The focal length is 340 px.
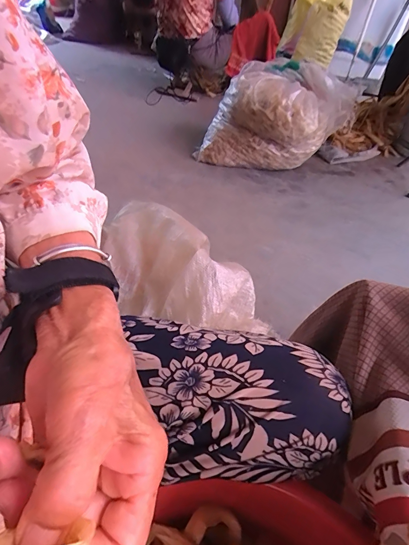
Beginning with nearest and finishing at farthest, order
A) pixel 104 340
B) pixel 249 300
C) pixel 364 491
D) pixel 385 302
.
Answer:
pixel 104 340, pixel 364 491, pixel 385 302, pixel 249 300

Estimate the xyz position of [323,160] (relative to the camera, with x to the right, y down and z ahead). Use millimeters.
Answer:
(535, -502, 1511)

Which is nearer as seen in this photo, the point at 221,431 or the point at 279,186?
the point at 221,431

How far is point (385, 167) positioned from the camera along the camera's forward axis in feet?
4.886

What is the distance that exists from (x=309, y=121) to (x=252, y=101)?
0.734 ft

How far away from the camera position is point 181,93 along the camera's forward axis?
2041 millimetres

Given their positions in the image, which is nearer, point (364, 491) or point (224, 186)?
point (364, 491)

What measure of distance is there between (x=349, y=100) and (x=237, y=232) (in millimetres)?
737

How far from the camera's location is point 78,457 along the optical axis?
13.4 cm

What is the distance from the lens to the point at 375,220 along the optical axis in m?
1.178

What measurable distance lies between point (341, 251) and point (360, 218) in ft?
0.734

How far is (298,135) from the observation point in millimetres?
1238

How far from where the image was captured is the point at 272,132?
125.3cm

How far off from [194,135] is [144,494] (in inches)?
71.69

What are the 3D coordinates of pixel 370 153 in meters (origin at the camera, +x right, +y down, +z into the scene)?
(0.764, -0.548, 1.553)

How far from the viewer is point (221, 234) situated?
1.051 meters

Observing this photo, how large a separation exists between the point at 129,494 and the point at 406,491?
6.77 inches

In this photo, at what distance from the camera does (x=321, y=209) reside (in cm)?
116.6

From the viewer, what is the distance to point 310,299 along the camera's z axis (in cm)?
81.9

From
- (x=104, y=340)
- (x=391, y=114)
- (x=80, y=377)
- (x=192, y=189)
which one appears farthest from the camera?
(x=391, y=114)

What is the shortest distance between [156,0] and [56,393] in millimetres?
2254

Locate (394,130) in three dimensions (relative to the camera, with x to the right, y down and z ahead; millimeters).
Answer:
(934, -697, 1658)
